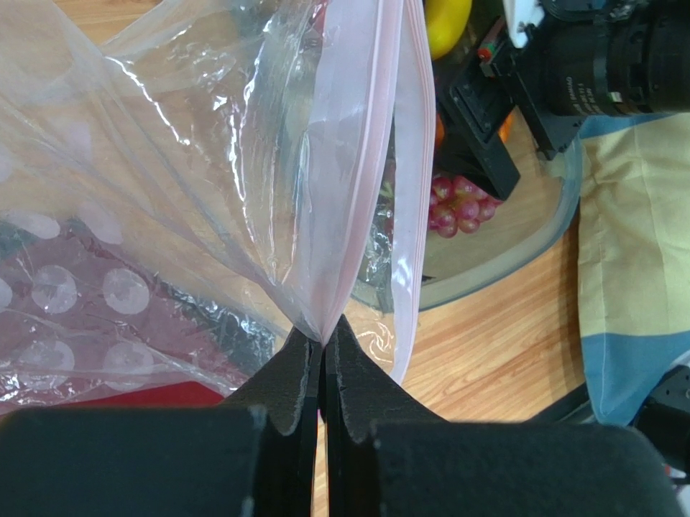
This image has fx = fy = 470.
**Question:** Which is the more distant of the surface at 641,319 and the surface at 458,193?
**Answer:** surface at 641,319

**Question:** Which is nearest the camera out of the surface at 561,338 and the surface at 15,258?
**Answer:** surface at 15,258

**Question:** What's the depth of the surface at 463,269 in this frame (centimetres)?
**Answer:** 34.9

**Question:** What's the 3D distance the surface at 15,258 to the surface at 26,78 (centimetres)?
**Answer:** 10.8

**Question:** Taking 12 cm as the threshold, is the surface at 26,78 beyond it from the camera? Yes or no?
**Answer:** yes

